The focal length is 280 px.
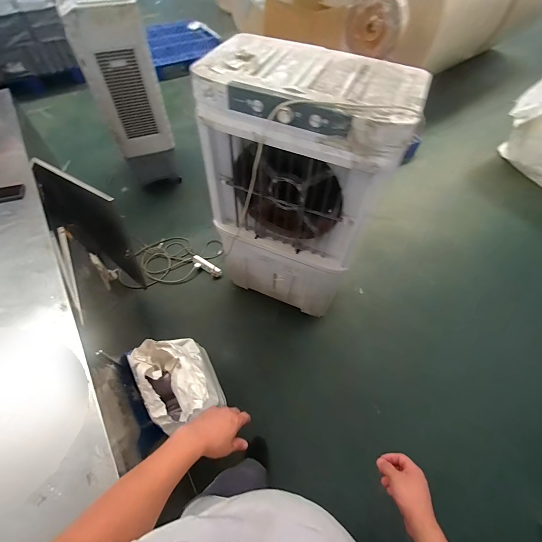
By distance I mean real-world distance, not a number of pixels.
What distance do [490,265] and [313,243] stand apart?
3.520 ft

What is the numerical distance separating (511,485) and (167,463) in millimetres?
1548

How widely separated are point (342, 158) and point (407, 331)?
4.565 feet

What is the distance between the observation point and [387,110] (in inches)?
30.04

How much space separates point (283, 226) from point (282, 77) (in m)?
0.526

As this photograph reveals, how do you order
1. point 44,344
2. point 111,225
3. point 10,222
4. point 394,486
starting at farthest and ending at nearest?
1. point 111,225
2. point 10,222
3. point 44,344
4. point 394,486

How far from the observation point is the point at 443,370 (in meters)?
1.596

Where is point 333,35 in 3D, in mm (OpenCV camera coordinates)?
(458, -1720, 2074)

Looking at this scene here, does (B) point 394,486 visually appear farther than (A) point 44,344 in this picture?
No

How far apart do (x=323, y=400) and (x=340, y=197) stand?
1.478 m

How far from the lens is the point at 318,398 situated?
1933mm

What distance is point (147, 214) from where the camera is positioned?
235.5cm

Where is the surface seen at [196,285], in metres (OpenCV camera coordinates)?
(-0.495, 0.095, 1.876)

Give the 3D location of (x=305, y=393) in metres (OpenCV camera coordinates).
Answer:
(0.234, 0.830, 1.928)

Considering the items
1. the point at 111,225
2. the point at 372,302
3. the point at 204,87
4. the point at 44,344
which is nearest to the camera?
the point at 44,344

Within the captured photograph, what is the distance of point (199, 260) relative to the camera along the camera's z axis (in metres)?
1.903

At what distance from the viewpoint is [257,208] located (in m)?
1.198

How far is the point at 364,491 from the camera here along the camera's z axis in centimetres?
159.2

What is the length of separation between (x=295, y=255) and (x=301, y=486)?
144.3cm

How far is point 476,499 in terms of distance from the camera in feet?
4.100

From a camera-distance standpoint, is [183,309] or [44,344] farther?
[183,309]

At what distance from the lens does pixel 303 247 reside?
4.180ft
